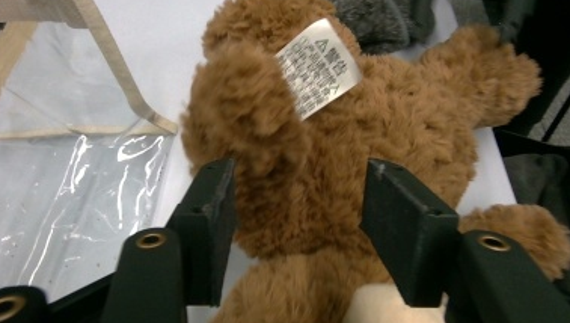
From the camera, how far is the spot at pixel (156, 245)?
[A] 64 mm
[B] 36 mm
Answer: [A]
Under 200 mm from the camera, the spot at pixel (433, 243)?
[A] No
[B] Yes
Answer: [B]
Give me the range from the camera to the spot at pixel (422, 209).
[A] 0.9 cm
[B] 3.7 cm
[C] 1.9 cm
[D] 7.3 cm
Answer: [D]
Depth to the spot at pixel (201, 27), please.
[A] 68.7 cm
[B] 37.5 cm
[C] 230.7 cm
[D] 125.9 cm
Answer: [B]
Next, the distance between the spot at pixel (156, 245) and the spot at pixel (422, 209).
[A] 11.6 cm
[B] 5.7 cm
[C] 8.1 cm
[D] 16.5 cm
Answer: [B]
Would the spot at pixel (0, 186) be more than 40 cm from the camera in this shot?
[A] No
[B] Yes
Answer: [A]
